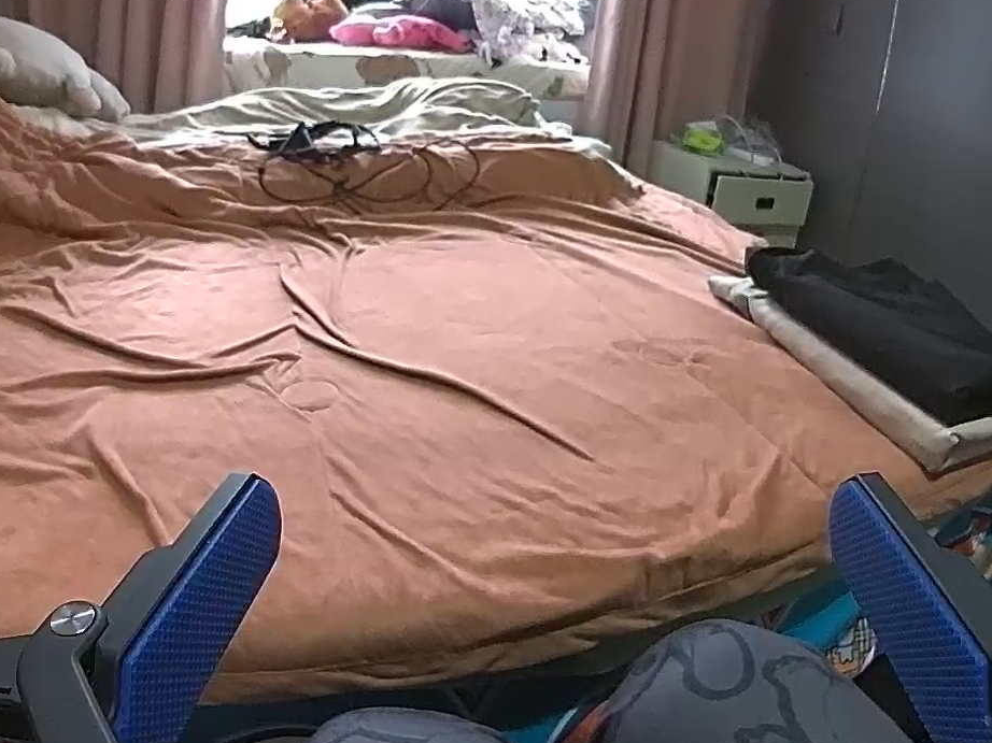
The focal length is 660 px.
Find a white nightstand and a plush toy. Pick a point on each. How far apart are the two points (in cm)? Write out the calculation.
White nightstand: at (762, 199), depth ~ 190.7 cm
Plush toy: at (20, 62), depth ~ 91.5 cm
Offset in the image plane ~ 165.7 cm
Depth offset = 190.7 - 91.5 = 99.2 cm
Total distance = sqrt(offset in the image plane**2 + depth offset**2) = sqrt(165.7**2 + 99.2**2) = 193.1 cm
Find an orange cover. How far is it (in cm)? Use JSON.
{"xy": [523, 446], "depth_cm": 52.6}
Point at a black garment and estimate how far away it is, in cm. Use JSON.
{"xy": [881, 315], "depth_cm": 65.0}
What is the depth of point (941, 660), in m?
0.070
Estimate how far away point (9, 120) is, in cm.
84.6
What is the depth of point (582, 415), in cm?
57.8
